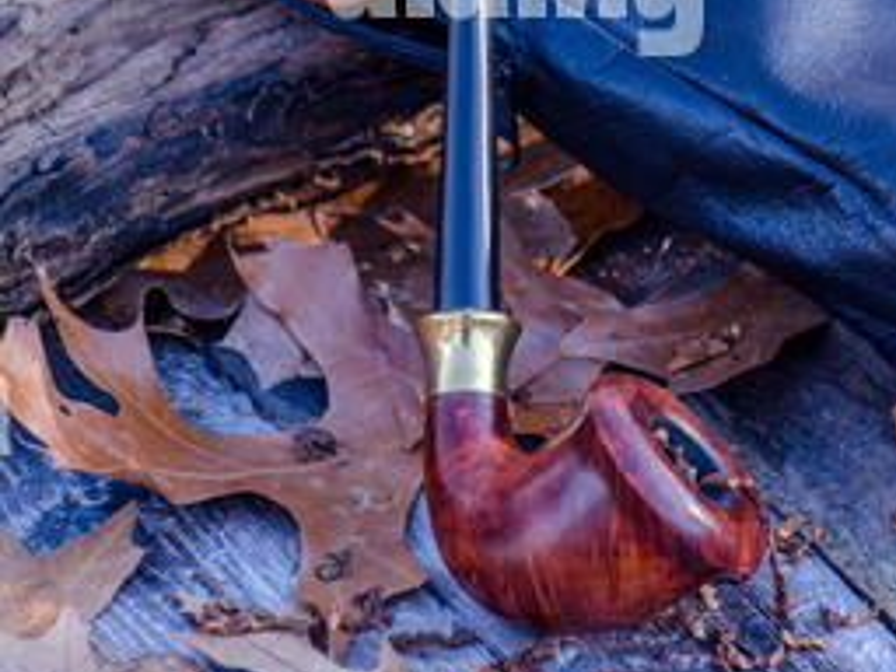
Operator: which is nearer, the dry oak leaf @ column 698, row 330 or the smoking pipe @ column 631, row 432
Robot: It's the smoking pipe.
